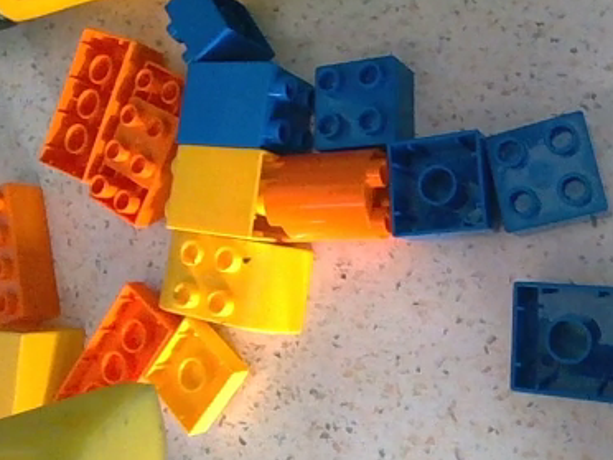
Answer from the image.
Operator: What's the actual width across the small blue lego @ (366, 96), in centimeters?
Robot: 3.4 cm
Operator: What is the depth value of the orange lego @ (10, 281), in centimeters?
Robot: 28.4 cm
Operator: For the blue brick @ (570, 327) and the small blue lego @ (366, 96), which is farther from the camera?
Robot: The small blue lego
